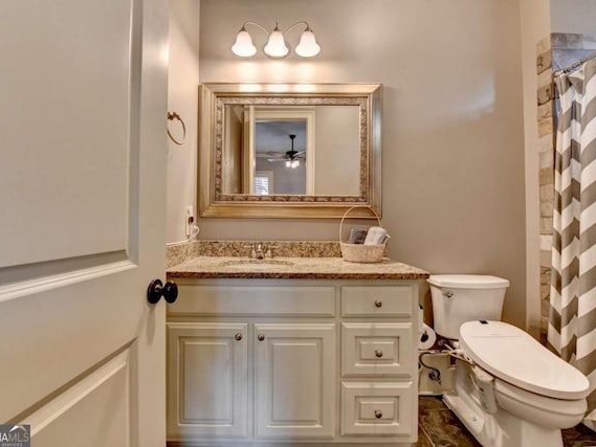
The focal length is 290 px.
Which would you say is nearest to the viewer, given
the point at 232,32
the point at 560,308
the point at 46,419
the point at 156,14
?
the point at 46,419

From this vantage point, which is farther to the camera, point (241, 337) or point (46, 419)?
point (241, 337)

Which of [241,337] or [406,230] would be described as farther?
[406,230]

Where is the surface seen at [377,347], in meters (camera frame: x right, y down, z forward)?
(0.35, 0.55, 1.30)

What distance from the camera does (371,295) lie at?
1.30m

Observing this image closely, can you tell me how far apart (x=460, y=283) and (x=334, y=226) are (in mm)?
780

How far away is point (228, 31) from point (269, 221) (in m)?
1.23

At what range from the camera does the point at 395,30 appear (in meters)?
1.86

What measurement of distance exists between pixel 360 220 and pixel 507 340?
3.16 feet

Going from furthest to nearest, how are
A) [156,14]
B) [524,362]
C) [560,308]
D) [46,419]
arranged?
1. [560,308]
2. [524,362]
3. [156,14]
4. [46,419]

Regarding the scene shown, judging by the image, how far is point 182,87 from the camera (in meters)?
1.59

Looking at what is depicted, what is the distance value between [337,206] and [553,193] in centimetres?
121

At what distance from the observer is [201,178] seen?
183 centimetres

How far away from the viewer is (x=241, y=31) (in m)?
1.75

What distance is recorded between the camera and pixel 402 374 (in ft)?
4.24

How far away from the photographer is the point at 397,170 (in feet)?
6.09

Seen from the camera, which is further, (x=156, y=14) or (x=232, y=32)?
(x=232, y=32)

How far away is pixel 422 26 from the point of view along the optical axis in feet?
6.10

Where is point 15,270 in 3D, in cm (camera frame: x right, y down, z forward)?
(-38, 6, 40)

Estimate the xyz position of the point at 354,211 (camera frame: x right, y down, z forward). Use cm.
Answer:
(36, -7, 184)

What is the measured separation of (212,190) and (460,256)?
1620 mm

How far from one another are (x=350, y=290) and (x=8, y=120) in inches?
46.9

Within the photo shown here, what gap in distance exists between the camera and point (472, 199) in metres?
1.85
